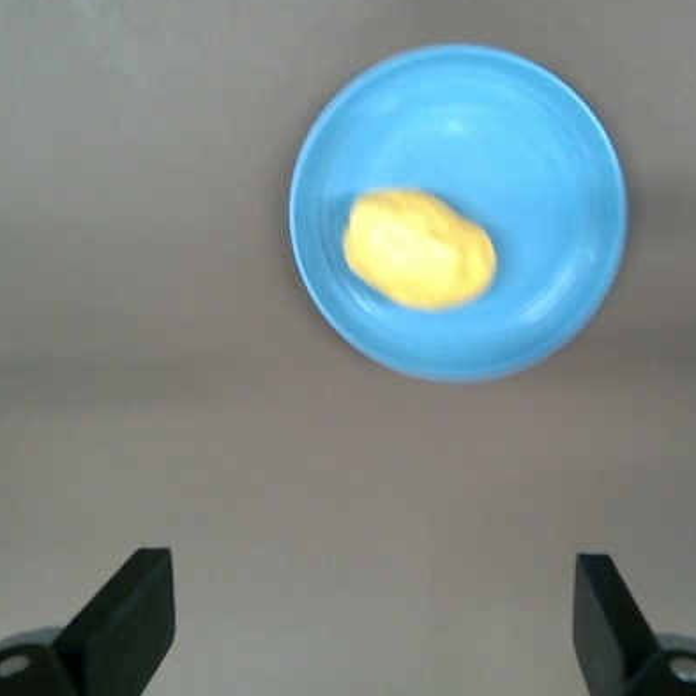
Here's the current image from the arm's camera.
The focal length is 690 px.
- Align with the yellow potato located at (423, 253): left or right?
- Right, that's it.
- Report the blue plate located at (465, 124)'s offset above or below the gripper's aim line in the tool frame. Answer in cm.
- It's 14.5 centimetres up.
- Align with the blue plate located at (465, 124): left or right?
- Right, that's it.
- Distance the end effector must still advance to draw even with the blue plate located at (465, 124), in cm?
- About 26.3 centimetres.
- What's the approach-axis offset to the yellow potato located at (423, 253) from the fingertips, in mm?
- Something like 227 millimetres.
